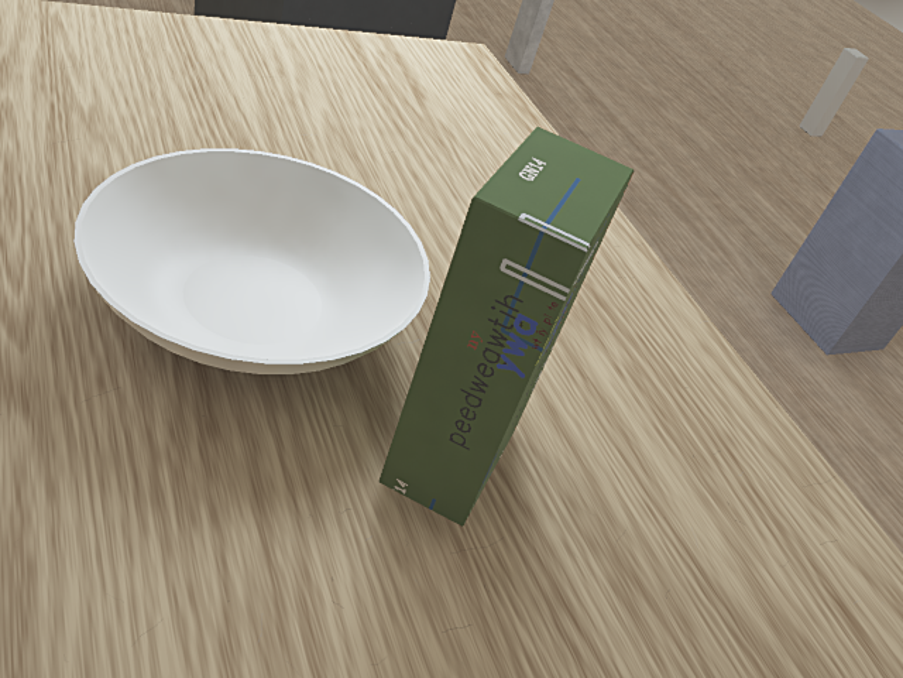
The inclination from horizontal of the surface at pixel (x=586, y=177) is 0°.
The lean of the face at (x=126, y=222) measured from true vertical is 44°.
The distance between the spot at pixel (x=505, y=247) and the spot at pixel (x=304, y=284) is 23 centimeters.
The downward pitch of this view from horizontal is 39°.
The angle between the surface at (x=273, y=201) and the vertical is 46°.
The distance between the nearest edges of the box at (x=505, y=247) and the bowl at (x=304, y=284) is 3 centimeters.
